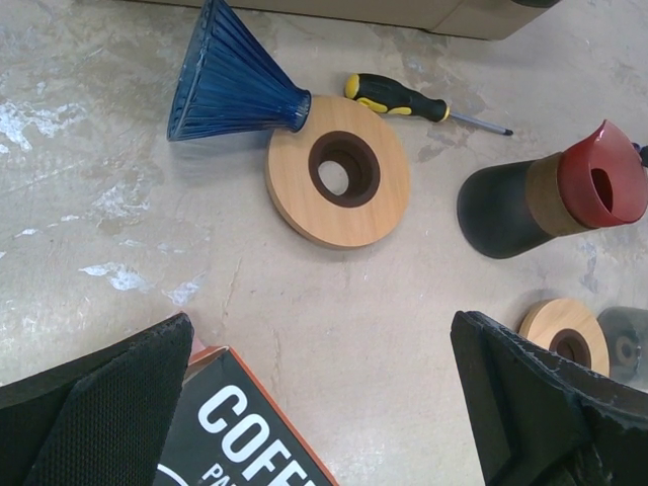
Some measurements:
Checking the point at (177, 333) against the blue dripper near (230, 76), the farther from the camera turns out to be the blue dripper near (230, 76).
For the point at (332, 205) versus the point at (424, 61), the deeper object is the point at (424, 61).
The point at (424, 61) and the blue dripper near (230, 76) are 23.9 cm apart.
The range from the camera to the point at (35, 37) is 29.1 cm.
